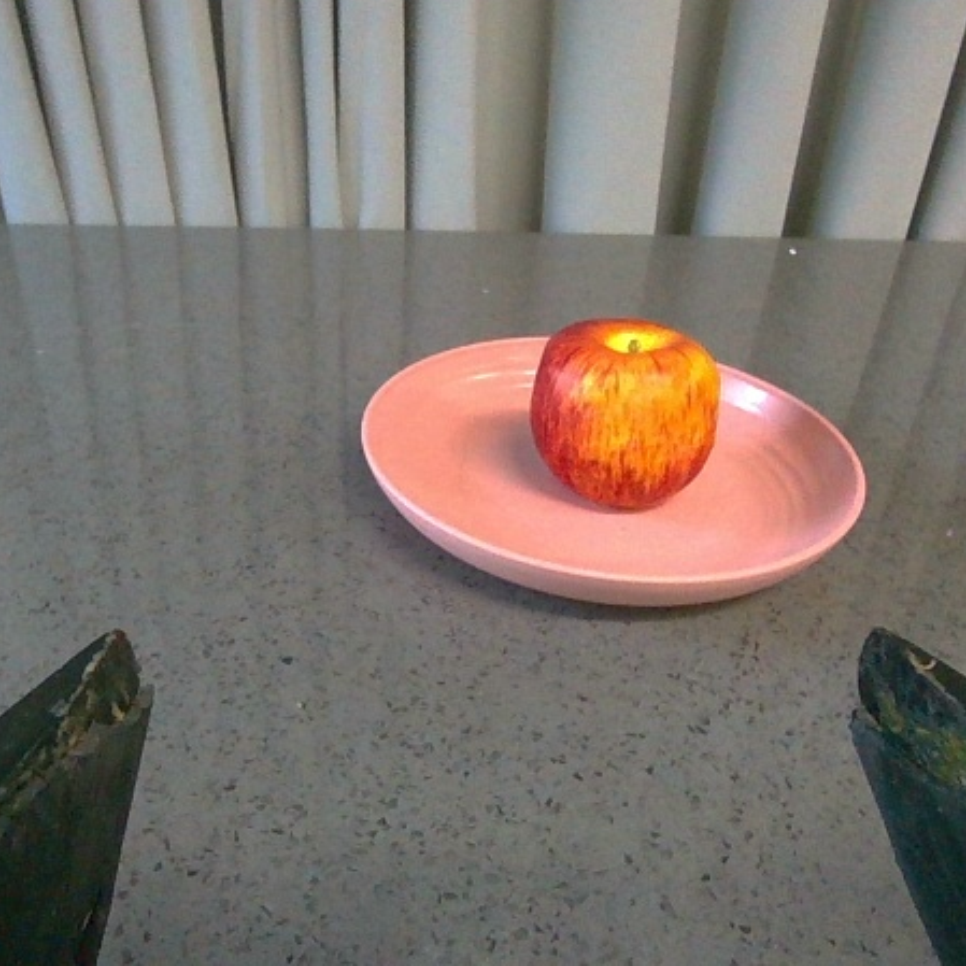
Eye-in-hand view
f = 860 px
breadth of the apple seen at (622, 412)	69 mm
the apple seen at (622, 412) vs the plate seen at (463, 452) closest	the apple
